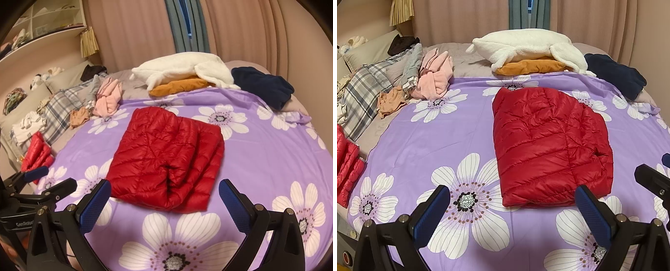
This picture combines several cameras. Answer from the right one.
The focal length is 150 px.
[request] How do the navy garment near x=618, y=76 and the red quilted puffer jacket near x=550, y=144 compare, which is closer to the camera? Answer in a sentence.
[reply] Pretty sure it's the red quilted puffer jacket.
[request] Measure how far the purple floral bedsheet near x=435, y=140 and point x=511, y=57 are from each other. Give it in meters. Tell me briefly.
[reply] About 0.420 metres, straight-line.
[request] So how far away from us is point x=601, y=57 in this picture (meters)? Tell me briefly.
[reply] Approximately 0.521 metres.
[request] Point x=608, y=152 — depth (meters)? Tell me briefly.
[reply] About 0.205 metres from the camera.
